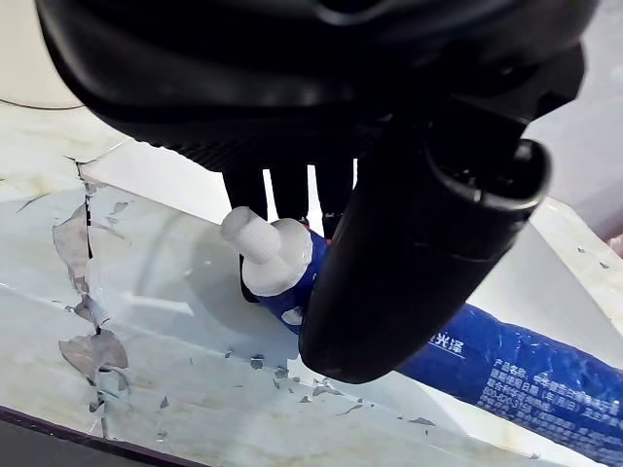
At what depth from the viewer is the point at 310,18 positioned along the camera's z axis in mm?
41

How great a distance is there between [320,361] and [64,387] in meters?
0.141

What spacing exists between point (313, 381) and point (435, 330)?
0.078 m

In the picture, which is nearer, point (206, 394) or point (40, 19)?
point (40, 19)

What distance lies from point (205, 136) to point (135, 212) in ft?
0.390

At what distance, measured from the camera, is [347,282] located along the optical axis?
0.067 metres

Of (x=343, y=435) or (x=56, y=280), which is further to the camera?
(x=343, y=435)

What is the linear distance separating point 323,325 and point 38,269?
0.129 m

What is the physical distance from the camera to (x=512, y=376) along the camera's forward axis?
0.109 meters

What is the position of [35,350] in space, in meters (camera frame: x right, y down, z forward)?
(-0.134, 0.048, 0.134)

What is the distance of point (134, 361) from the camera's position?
0.415ft

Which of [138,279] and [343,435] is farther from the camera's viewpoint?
[343,435]

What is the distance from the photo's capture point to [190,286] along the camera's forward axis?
0.136m

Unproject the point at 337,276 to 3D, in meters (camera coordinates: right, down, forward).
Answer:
(0.003, 0.007, 0.070)

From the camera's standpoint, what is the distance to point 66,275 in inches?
4.84

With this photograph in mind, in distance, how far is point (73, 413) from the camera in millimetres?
149

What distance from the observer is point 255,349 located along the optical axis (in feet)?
0.415

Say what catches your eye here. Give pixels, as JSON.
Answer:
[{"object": "white cap", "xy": [265, 251]}, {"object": "tube", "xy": [467, 356]}]
